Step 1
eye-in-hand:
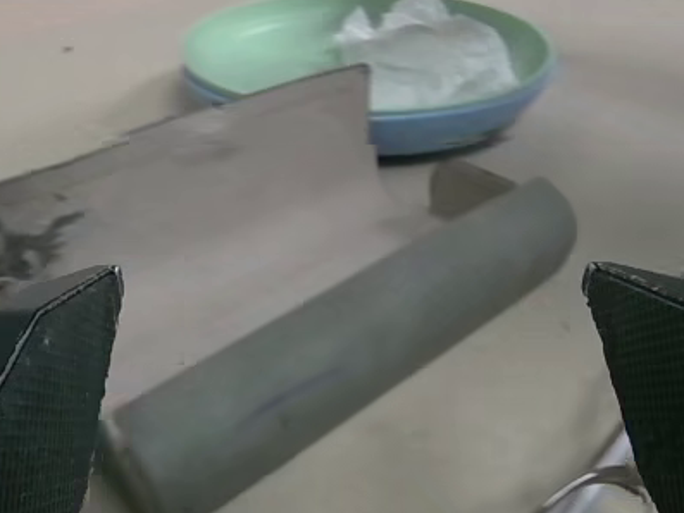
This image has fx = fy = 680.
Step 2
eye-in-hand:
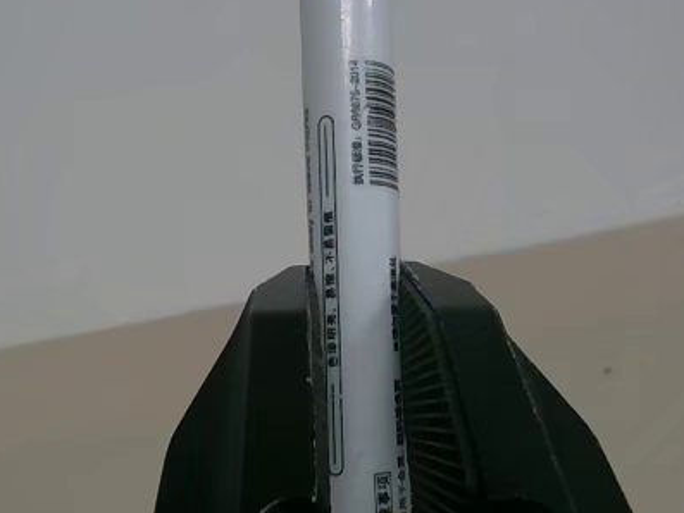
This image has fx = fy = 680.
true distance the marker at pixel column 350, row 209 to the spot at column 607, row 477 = 46 mm
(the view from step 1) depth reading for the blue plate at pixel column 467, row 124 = 294 mm
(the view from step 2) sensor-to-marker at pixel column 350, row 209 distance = 94 mm
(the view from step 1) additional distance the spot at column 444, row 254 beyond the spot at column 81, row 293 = 116 mm
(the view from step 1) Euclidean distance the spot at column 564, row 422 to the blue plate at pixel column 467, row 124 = 146 mm
